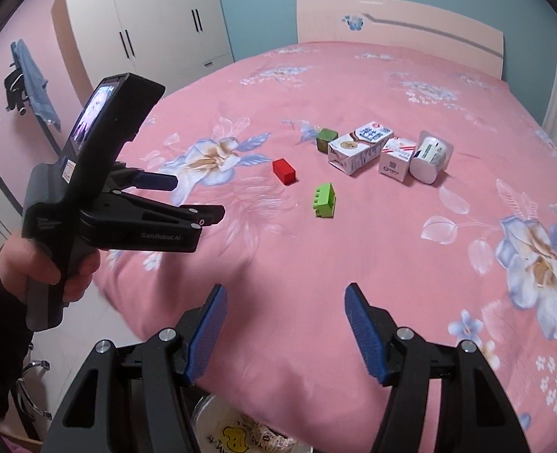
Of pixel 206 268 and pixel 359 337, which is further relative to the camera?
pixel 206 268

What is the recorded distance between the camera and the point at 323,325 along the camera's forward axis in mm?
200

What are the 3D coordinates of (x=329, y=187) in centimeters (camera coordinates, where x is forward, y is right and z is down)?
(29.1, 6.5, -5.0)

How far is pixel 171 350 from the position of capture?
0.228 ft

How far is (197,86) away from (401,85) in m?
0.860

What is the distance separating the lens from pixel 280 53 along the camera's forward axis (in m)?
1.280

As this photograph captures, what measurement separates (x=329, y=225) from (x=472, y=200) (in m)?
0.238

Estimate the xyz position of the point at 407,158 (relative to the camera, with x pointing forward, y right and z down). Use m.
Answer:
(0.288, 0.185, -0.098)

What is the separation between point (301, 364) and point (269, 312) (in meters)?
0.061

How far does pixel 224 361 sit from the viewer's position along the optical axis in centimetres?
20.0

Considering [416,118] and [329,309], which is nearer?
[329,309]

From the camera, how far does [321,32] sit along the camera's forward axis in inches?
58.23

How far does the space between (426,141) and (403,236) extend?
0.175 m

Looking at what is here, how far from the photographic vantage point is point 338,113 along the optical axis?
48.2 cm

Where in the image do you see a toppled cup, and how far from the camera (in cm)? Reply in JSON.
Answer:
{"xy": [430, 156], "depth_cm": 28.1}

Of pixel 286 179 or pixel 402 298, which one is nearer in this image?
pixel 402 298

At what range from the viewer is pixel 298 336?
0.197m

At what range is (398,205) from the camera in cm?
28.5
